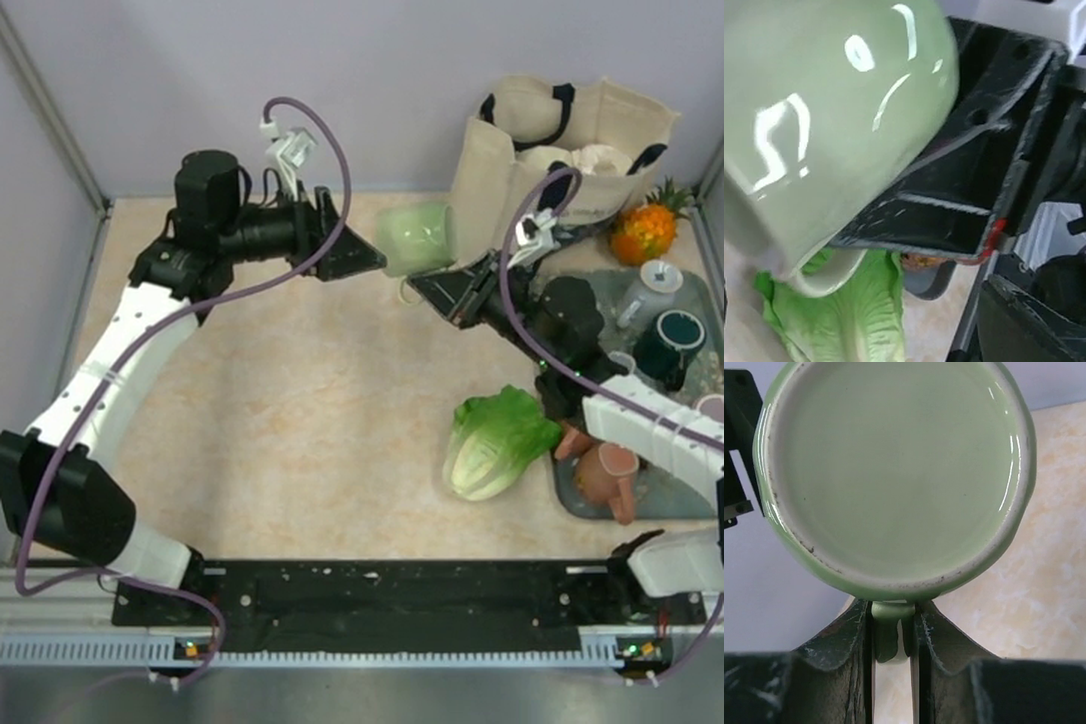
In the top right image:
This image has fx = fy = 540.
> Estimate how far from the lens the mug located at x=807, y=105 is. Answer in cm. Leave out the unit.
13.9
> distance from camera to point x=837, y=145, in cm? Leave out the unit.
14.6
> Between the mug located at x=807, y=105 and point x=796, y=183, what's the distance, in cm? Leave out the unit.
2.1
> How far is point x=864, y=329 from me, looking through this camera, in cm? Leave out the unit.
44.1
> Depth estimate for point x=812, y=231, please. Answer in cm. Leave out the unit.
14.6
